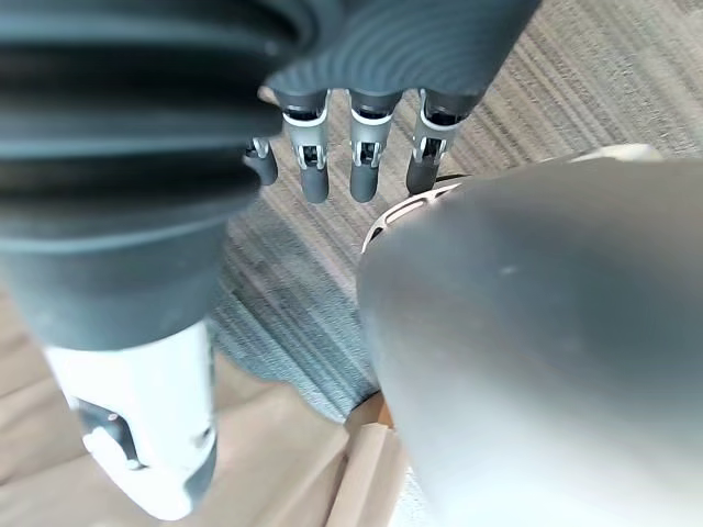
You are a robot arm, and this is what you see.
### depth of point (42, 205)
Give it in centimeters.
Approximately 4.7 centimeters.

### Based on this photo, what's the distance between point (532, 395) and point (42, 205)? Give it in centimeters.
Approximately 11.8 centimeters.

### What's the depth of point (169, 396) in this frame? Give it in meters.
Approximately 0.076 meters.

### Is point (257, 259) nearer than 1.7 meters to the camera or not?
Yes.

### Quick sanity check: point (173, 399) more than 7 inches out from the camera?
No.

